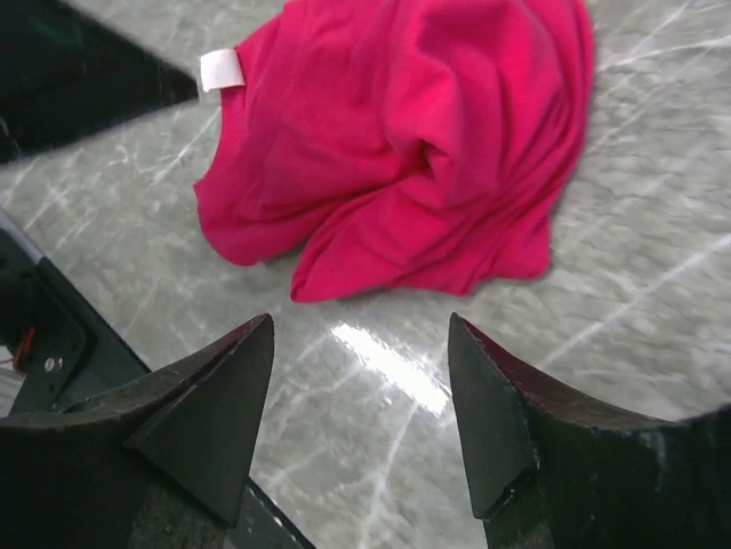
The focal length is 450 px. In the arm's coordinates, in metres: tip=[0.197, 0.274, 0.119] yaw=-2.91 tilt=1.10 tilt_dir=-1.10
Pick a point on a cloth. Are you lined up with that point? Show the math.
Cloth: at (402, 136)
Where the gripper would land, going straight down: (451, 338)
Gap right in the picture ≈ 0.005 m, after correcting for the viewing angle (in raw pixels, the point is left of the landing spot)
Gap up in the picture ≈ 0.080 m
Picture right, in the arm's axes = (cos(yaw), sin(yaw)) = (cos(-2.91), sin(-2.91)) = (-0.973, -0.230)
Picture up, in the arm's axes = (-sin(yaw), cos(yaw)) = (0.230, -0.973)
Move = gap right × picture right + gap up × picture up = 0.005 × (-0.973, -0.230) + 0.080 × (0.230, -0.973) = (0.014, -0.079) m
Target = tip + move = (0.197, 0.274) + (0.014, -0.079) = (0.211, 0.195) m
Distance to move = √(0.014² + (-0.079)²) = 0.080 m
Lined up (within 0.02 m)? 0.080 ≥ 0.02, so no
